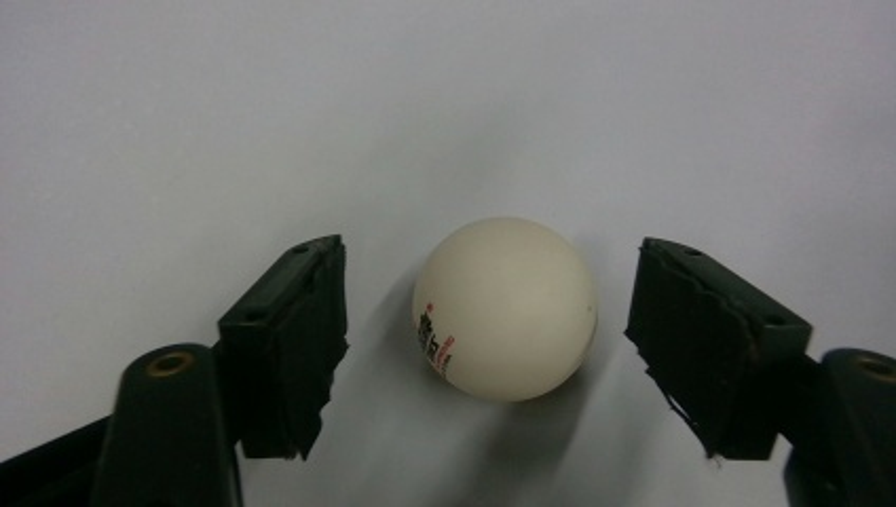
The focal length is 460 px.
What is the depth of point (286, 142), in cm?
14.5
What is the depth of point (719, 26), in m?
0.168
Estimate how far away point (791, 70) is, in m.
0.160
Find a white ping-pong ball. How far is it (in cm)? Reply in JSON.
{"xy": [506, 309], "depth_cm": 8.6}
